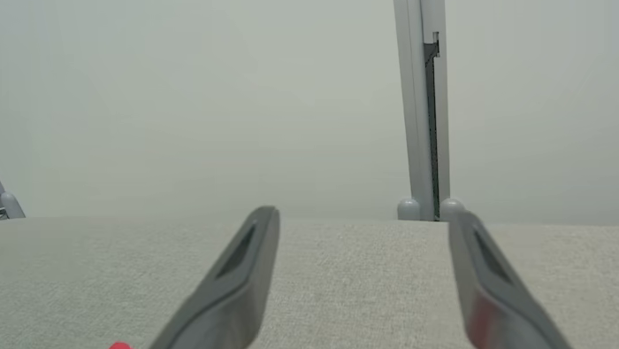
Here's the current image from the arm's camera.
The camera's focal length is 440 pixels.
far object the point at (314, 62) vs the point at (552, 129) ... point at (314, 62)
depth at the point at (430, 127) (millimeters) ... 656
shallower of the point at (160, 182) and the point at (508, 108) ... point at (508, 108)
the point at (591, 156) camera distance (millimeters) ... 562
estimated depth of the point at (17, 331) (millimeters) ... 357
